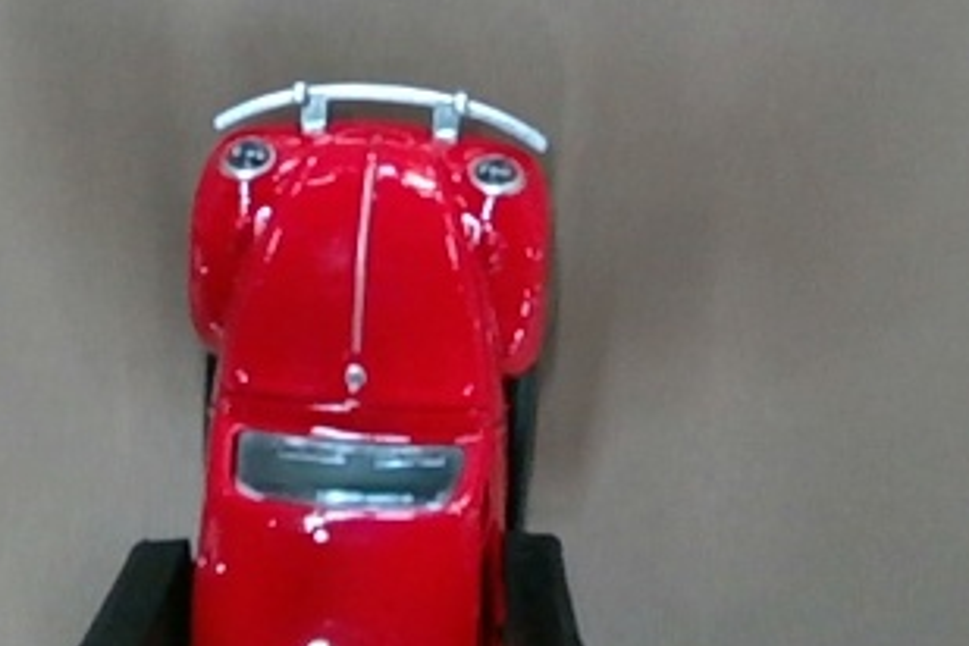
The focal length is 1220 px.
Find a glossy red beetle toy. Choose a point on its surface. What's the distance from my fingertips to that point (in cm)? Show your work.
Where the fingertips would meet: pixel (347, 604), depth ~ 16.4 cm
Glossy red beetle toy: pixel (368, 249), depth ~ 13.6 cm
Forward = object depth - fingertip depth = 13.6 - 16.4 = -2.8 cm
Right of the fingertips ~ 0.4 cm
Down from the fingertips ~ -5.1 cm
Straight-line distance = sqrt(forward**2 + right**2 + down**2) = sqrt((-2.8)**2 + 0.4**2 + (-5.1)**2) = 5.8 cm
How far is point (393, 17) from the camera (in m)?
0.16
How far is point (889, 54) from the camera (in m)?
0.16
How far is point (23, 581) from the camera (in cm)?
17.2
